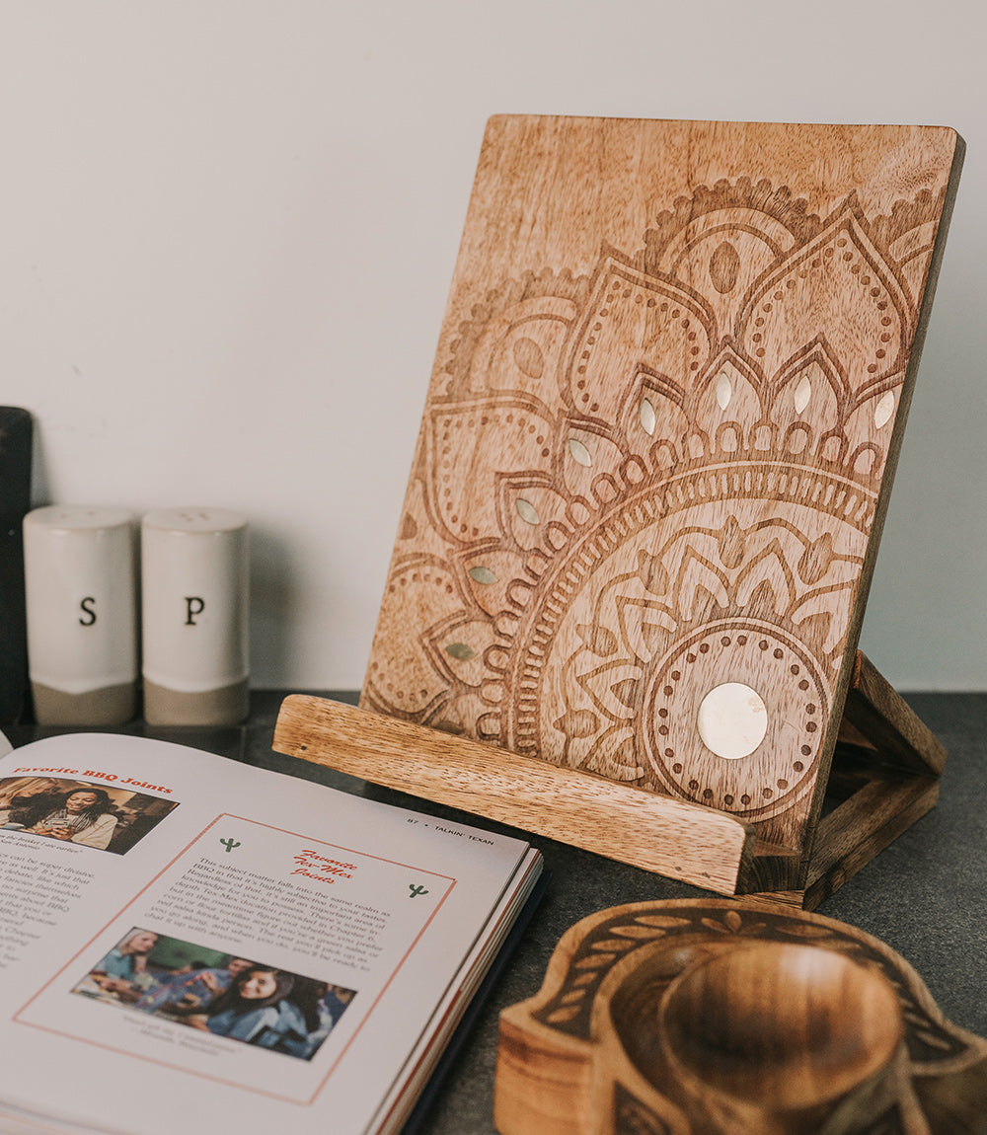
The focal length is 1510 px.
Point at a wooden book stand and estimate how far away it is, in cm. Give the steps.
Position in the image: (670, 496)
Edge pixels: (625, 860), (711, 127)
Span in the image = sqrt((711 - 625)^2 + (860 - 127)^2) = 738 px
Physical span ≈ 30.1 cm
Distance = focal length * physical span / span in the image = 1510 * 30.1 / 738 = 61.6 cm
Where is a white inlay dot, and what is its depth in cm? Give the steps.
Position in the image: (731, 720)
Edge pixels: (729, 759), (734, 682)
Span in the image = sqrt((734 - 729)^2 + (759 - 682)^2) = 77 px
Physical span ≈ 3.1 cm
Distance = focal length * physical span / span in the image = 1510 * 3.1 / 77 = 60.8 cm
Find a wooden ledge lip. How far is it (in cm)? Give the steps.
Position in the image: (522, 793)
Edge pixels: (280, 718), (750, 861)
Span in the image = sqrt((750 - 280)^2 + (861 - 718)^2) = 491 px
Physical span ≈ 19.5 cm
Distance = focal length * physical span / span in the image = 1510 * 19.5 / 491 = 60.0 cm
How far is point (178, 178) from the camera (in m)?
0.74
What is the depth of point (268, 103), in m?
0.73
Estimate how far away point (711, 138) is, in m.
0.62
